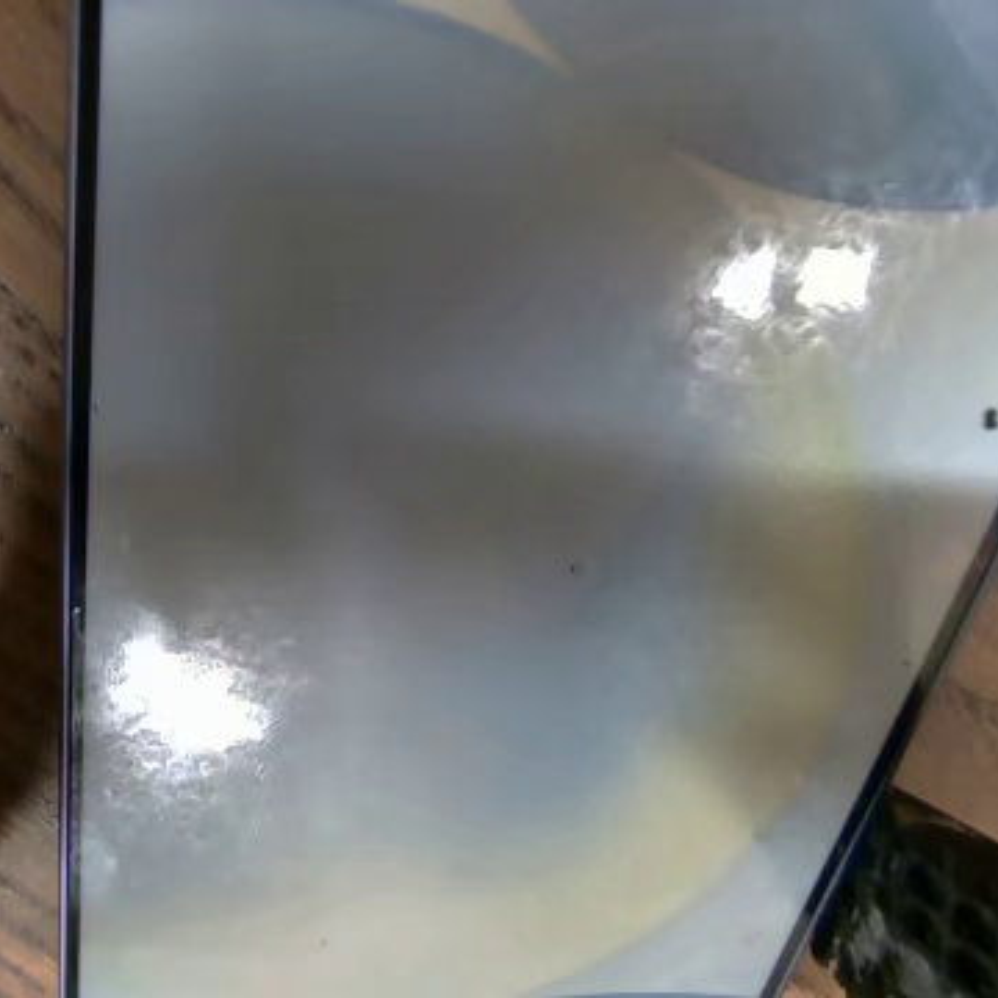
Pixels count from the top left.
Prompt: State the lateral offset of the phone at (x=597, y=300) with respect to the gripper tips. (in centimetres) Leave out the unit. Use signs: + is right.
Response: 1.8

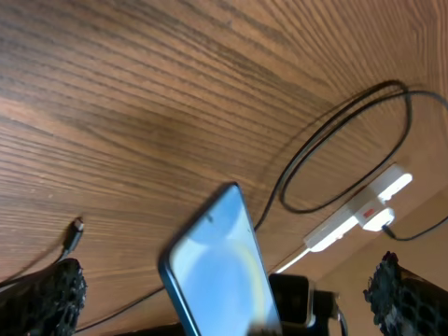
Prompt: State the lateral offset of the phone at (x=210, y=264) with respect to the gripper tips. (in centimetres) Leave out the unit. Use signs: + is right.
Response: -1.0

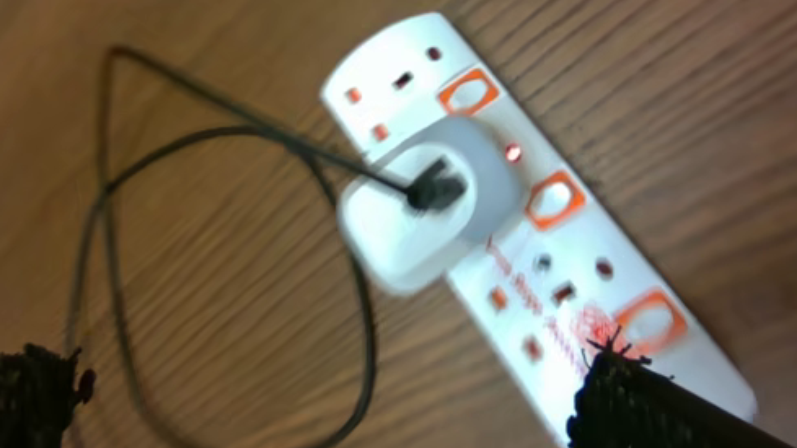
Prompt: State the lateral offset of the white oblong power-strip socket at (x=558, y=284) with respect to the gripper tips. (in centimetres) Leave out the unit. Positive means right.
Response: 8.5

